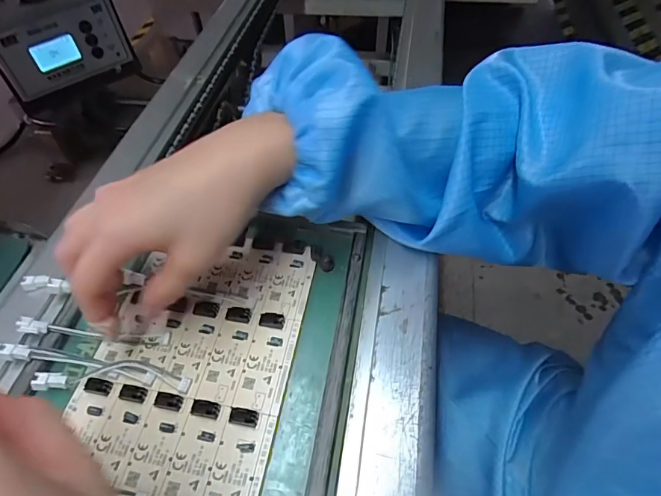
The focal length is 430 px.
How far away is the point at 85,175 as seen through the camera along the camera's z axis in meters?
0.556

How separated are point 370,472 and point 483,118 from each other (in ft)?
0.769

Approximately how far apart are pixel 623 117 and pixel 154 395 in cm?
31.6

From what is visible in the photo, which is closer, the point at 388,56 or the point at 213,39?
the point at 213,39

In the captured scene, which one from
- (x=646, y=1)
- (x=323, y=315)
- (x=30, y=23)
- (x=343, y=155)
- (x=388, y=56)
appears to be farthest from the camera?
(x=646, y=1)

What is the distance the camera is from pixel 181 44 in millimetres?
1766

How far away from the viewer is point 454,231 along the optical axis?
11.84 inches

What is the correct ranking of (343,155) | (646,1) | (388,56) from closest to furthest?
(343,155) < (388,56) < (646,1)

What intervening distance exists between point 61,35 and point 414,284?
0.519m

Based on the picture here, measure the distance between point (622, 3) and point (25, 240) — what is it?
225.2cm

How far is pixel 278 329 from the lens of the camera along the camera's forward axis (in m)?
0.290

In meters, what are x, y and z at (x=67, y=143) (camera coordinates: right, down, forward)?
(-0.337, -0.134, 0.529)

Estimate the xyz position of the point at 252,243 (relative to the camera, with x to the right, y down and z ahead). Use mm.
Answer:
(-63, -3, 337)

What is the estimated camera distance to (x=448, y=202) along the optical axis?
0.957 ft

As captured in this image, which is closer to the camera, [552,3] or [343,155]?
[343,155]

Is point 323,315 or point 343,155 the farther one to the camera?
point 323,315

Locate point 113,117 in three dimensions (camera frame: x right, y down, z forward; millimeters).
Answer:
(-309, -185, 591)

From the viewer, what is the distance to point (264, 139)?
24.2 centimetres

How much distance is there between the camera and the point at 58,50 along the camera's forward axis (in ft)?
1.672

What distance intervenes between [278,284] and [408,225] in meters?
0.103

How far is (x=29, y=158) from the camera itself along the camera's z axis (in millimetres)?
564

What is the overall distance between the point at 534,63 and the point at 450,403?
0.337 meters

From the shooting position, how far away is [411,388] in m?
0.256
